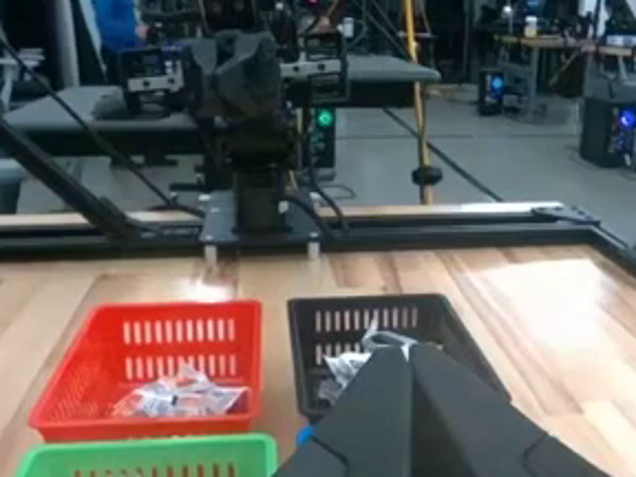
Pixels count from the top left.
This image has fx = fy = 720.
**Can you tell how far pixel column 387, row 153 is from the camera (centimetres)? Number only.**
411.7

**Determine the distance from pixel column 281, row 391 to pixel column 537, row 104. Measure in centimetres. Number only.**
467.3

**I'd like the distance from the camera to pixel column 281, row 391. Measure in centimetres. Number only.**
48.8

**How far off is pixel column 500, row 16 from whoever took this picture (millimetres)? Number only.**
4399

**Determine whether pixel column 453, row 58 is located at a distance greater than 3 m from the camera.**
yep

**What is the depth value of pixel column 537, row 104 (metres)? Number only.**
4.798

